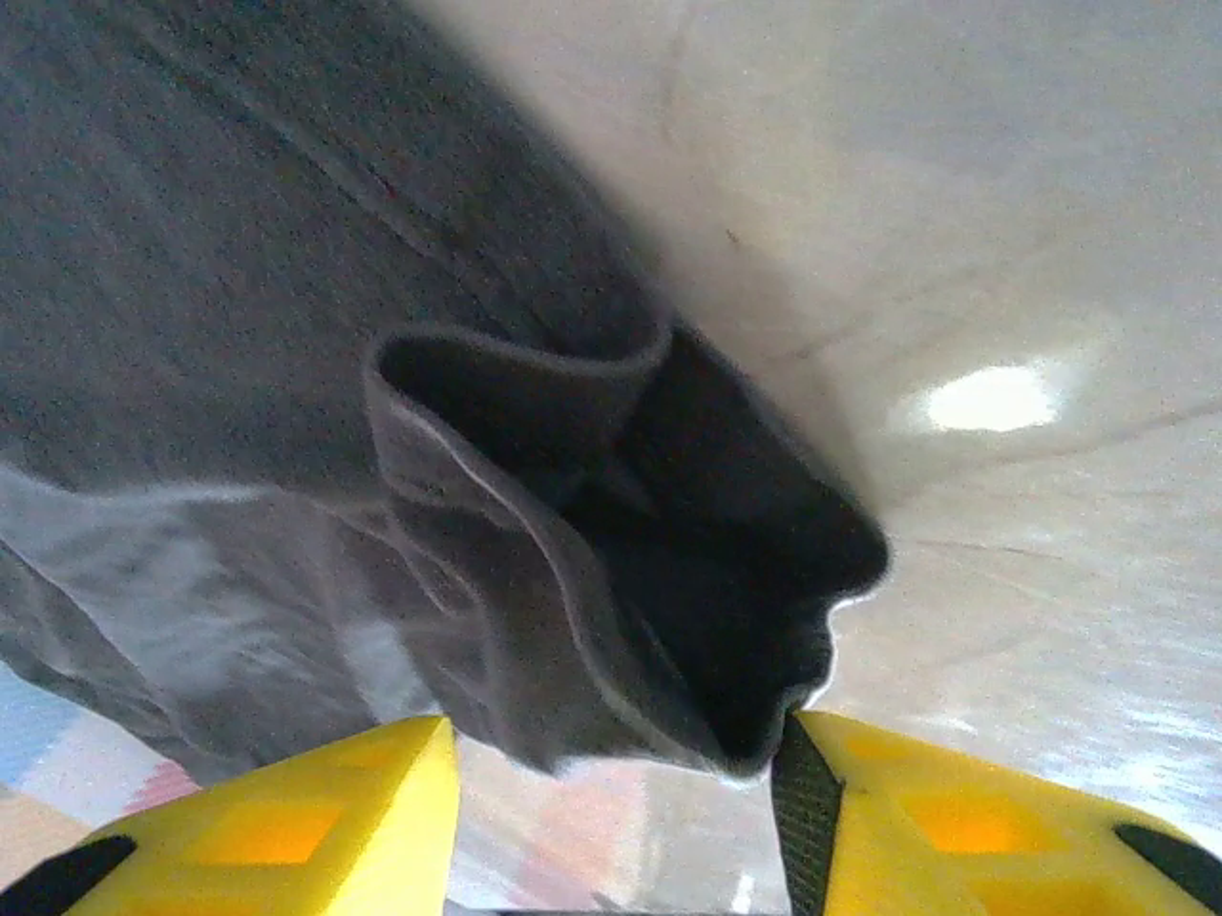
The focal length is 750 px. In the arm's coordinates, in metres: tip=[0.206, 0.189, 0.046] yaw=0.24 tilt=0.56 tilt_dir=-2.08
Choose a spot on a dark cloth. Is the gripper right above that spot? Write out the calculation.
Dark cloth: at (516, 500)
Spot straight below the gripper: (646, 665)
Offset right in the image ≈ -0.018 m
Offset up in the image ≈ 0.023 m
Image right, in the arm's axes = (cos(yaw), sin(yaw)) = (cos(0.24), sin(0.24)) = (0.971, 0.238)
Image up, in the arm's axes = (-sin(yaw), cos(yaw)) = (-0.238, 0.971)
Move = offset right × image right + offset up × image up = -0.018 × (0.971, 0.238) + 0.023 × (-0.238, 0.971) = (-0.023, 0.018) m
Target = tip + move = (0.206, 0.189) + (-0.023, 0.018) = (0.183, 0.207) m
Length of the move = √((-0.023)² + 0.018²) = 0.029 m
Lined up (within 0.02 m)? 0.029 ≥ 0.02, so no
